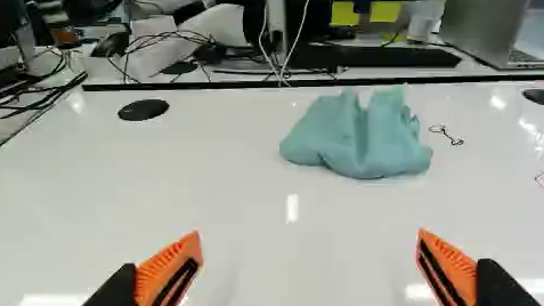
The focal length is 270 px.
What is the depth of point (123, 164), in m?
0.372
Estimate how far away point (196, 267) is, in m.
0.177
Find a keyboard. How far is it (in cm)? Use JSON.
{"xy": [378, 58], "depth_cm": 69.8}
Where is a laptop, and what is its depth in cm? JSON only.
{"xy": [492, 9], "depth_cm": 66.5}
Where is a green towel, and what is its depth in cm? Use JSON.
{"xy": [360, 135], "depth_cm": 40.4}
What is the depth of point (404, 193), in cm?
34.4
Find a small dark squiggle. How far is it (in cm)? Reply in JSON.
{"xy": [444, 131], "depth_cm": 46.4}
